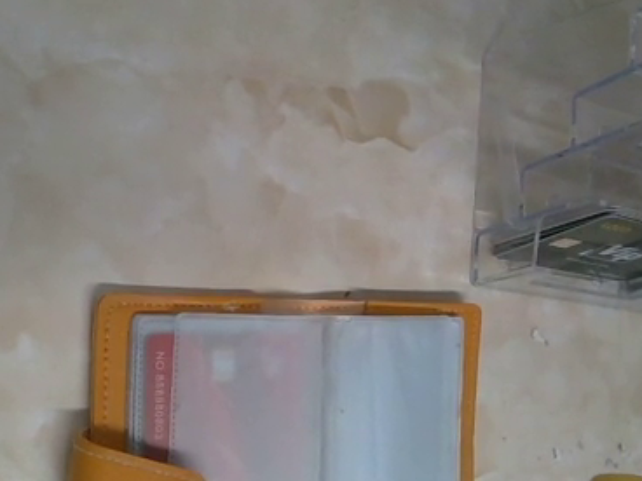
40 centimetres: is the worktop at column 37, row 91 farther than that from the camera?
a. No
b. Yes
a
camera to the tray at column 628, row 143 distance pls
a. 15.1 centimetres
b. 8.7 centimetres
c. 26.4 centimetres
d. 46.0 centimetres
c
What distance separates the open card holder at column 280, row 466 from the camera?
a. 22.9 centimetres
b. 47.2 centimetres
a
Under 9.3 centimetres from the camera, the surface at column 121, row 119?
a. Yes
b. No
b
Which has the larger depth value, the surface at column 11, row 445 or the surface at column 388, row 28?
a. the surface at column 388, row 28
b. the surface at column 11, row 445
a
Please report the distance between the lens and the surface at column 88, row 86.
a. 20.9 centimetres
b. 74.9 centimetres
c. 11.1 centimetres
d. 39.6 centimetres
a
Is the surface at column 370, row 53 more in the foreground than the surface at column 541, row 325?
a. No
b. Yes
b
